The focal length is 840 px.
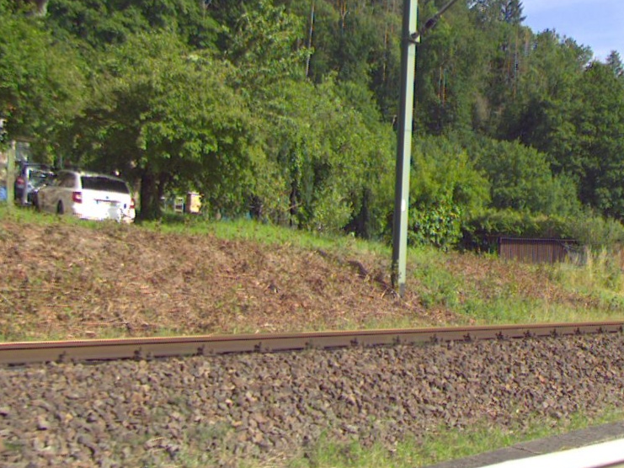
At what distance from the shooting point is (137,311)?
12306 mm

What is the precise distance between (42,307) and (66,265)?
63.1 inches

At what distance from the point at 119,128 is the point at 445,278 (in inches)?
356

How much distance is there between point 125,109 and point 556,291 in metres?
11.7

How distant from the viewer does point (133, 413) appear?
18.7 ft

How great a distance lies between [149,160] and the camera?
74.0 feet

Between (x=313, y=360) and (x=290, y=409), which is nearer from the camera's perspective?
(x=290, y=409)

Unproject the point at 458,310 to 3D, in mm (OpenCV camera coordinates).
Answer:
(2983, 1492, 16713)

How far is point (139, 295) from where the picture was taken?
42.4 feet

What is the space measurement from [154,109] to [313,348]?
45.8 feet

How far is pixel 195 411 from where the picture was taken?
5897 millimetres

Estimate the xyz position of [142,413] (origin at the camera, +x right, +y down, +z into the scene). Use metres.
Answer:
(-1.14, 1.18, 5.74)

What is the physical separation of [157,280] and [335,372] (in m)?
6.94

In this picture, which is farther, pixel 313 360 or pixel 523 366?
pixel 523 366

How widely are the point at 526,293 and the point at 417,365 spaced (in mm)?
12570

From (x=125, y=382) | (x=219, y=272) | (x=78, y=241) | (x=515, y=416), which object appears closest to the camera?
(x=125, y=382)

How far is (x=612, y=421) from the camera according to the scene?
7.27 m

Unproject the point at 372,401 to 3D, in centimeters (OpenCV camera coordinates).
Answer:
(51, 134, 682)

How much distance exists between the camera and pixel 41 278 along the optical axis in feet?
40.6

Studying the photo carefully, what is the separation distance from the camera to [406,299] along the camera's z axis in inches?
642

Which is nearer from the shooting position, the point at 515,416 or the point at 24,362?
the point at 24,362

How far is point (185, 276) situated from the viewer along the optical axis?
46.2 ft

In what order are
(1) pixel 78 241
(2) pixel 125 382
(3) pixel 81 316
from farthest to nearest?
(1) pixel 78 241 → (3) pixel 81 316 → (2) pixel 125 382
